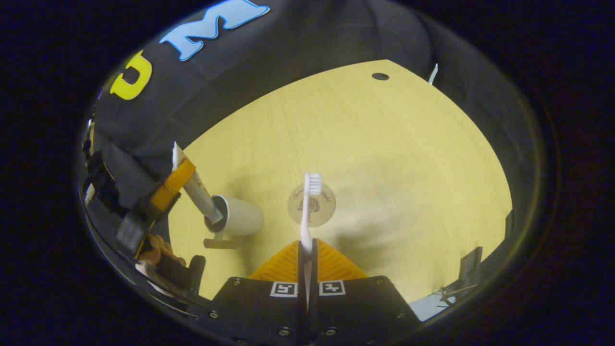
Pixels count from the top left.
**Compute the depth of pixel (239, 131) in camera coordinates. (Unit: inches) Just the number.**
18.8

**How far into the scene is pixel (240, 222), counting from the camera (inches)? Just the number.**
9.6

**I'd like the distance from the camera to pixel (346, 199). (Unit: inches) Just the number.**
10.7

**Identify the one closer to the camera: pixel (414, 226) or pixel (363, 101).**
pixel (414, 226)

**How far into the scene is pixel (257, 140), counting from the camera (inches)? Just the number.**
16.6

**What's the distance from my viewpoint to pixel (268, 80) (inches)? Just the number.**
18.5

